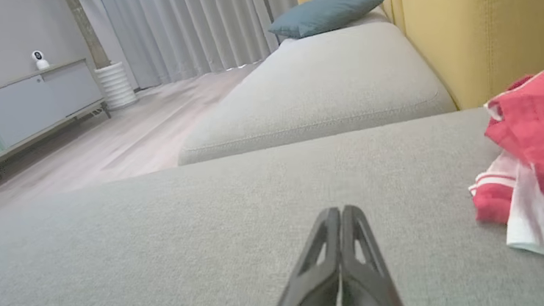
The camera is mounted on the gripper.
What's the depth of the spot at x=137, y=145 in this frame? 222.3 cm or so.
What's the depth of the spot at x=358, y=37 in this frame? 120.3 cm or so.
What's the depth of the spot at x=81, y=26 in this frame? 345.0 cm or so.
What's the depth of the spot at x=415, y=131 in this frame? 39.0 cm or so.
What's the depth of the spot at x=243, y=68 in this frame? 379.8 cm or so.
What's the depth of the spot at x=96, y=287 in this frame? 30.8 cm or so.
